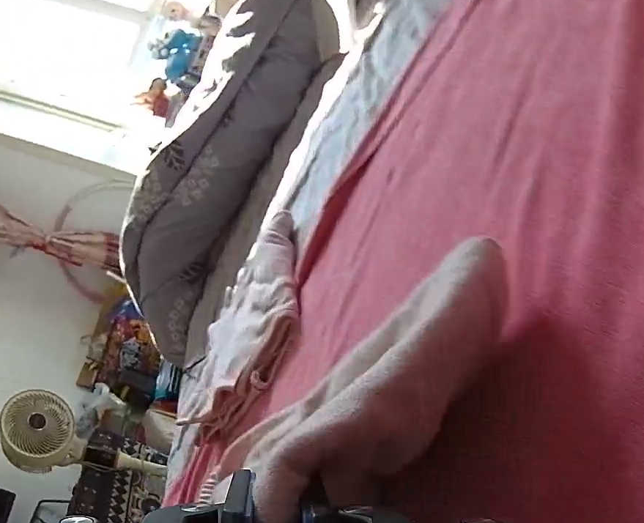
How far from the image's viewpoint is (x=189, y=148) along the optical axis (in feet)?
3.571

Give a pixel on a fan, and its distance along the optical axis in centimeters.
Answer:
[37,422], 150.6 centimeters

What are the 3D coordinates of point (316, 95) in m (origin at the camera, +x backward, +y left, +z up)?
(-0.900, 0.007, 0.281)

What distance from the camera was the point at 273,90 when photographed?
995mm

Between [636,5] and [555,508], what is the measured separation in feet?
0.703

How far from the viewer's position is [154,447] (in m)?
1.876

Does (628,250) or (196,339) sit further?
(196,339)

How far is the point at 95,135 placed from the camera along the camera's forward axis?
2907 mm

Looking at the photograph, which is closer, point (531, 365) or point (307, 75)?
point (531, 365)

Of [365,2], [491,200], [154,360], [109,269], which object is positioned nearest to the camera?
[491,200]

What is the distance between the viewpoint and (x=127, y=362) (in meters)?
2.128

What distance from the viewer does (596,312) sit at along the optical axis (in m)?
0.166

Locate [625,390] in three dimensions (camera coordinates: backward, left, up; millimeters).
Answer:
(-141, -90, -34)

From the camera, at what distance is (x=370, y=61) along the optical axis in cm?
66.9

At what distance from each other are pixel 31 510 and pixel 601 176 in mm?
2052

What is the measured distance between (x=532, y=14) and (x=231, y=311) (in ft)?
1.605

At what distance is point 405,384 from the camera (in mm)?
155

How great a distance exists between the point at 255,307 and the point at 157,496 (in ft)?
4.568
